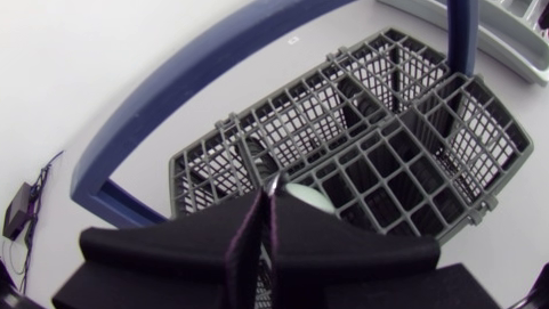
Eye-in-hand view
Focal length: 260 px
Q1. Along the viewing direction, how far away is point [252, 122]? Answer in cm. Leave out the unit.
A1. 19.2

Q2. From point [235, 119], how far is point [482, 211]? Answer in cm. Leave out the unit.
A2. 17.0

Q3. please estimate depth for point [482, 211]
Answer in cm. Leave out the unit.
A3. 9.8

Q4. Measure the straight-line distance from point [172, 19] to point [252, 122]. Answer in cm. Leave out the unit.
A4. 50.9

